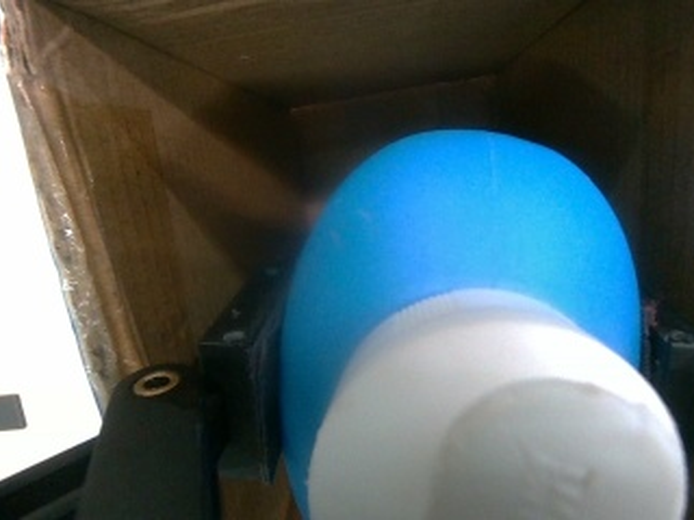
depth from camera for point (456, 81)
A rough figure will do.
About 21 cm.
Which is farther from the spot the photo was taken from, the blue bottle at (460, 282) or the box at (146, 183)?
The box.
